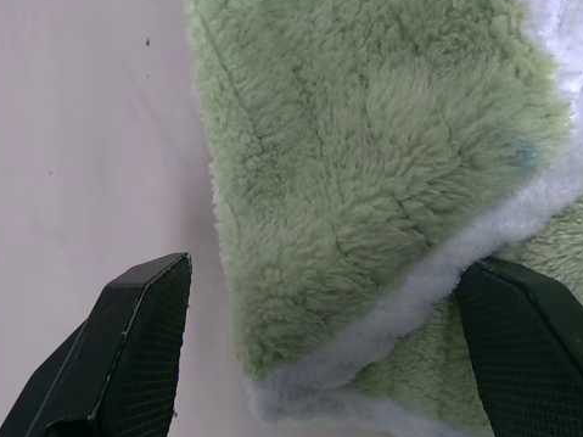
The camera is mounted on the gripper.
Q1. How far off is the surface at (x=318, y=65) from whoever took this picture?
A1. Roughly 8.9 centimetres.

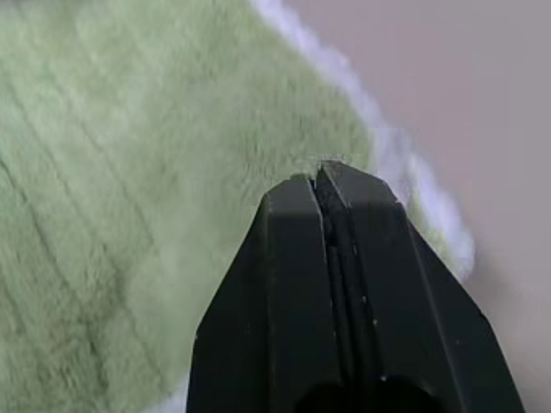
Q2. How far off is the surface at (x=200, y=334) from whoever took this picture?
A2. Roughly 6.5 centimetres.

